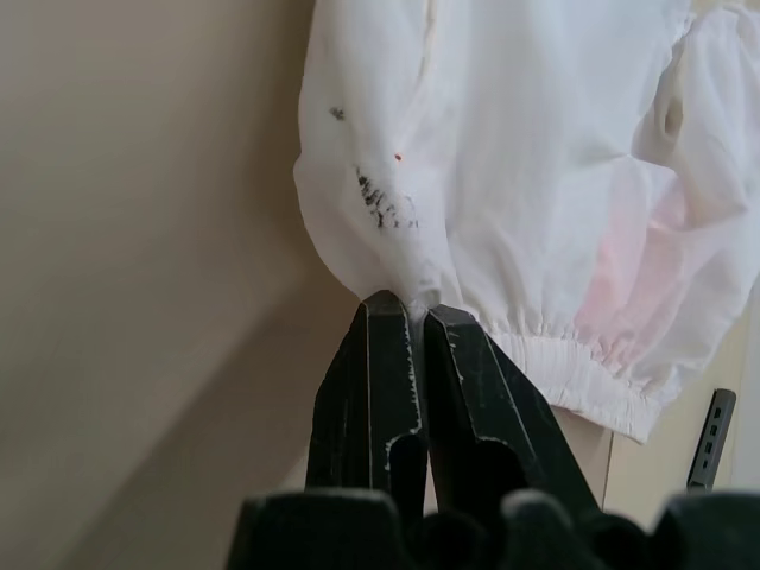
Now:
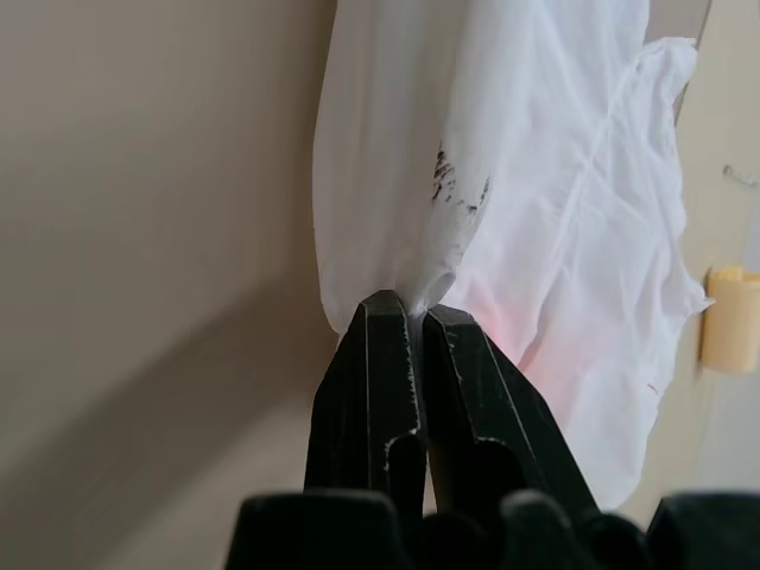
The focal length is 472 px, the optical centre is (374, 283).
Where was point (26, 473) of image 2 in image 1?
out of view
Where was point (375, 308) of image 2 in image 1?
on the gripper
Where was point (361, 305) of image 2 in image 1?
on the gripper
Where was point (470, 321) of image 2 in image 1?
on the gripper
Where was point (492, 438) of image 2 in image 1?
on the gripper
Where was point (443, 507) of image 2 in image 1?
on the gripper
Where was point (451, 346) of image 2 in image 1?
on the gripper
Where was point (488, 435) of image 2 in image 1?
on the gripper
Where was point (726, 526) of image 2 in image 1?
on the gripper
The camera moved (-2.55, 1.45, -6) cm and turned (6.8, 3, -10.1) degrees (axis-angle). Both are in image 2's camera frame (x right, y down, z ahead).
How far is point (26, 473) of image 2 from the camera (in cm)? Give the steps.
In image 1: out of view, so can't triangulate
Depth: about 9.3 cm
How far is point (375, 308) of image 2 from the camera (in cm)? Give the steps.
In image 1: it moves with the camera, so can't triangulate
Depth: about 8.0 cm
